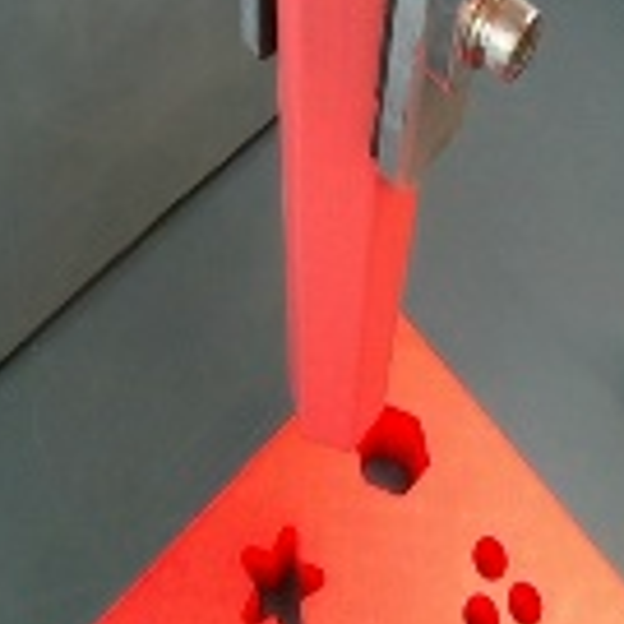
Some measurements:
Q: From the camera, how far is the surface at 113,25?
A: about 418 mm
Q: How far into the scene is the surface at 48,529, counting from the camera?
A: about 381 mm
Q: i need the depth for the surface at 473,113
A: about 490 mm
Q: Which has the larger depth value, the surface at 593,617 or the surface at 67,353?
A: the surface at 67,353
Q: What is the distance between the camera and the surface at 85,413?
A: about 406 mm
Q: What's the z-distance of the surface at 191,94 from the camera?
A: about 449 mm
